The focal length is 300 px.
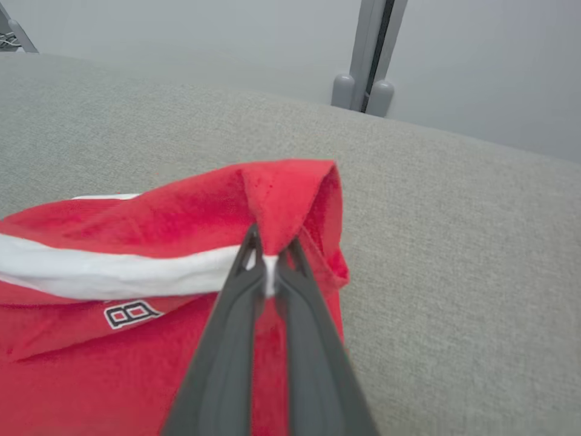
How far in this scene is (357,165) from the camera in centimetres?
25.8

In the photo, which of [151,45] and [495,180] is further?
[151,45]

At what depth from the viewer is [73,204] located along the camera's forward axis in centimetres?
20.1

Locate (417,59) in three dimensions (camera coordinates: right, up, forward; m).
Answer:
(0.207, 0.259, 0.487)

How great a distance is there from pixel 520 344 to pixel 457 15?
450mm

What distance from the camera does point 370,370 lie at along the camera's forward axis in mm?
165

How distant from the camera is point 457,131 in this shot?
555 millimetres

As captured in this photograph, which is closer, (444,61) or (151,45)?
(444,61)

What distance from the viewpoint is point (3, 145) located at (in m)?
0.268

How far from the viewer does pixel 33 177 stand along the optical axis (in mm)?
241

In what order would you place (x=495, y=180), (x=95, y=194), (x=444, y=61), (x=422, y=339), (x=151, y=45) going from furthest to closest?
1. (x=151, y=45)
2. (x=444, y=61)
3. (x=495, y=180)
4. (x=95, y=194)
5. (x=422, y=339)

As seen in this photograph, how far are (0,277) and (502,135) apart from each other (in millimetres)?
680

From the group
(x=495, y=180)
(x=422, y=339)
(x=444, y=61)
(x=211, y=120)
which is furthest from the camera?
(x=444, y=61)

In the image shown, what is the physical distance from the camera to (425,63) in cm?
48.8

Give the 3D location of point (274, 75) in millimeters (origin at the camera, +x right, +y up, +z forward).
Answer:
(-34, 290, 598)

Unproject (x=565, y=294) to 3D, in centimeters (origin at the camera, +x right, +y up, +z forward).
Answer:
(17.8, -5.0, 19.5)

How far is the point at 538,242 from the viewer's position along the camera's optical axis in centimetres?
21.8

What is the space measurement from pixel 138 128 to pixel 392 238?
25.4 cm

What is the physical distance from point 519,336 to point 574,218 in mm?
122

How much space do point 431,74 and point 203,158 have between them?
436 mm

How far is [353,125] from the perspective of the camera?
0.297m

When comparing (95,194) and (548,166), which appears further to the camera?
(548,166)

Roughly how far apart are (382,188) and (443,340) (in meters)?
0.117
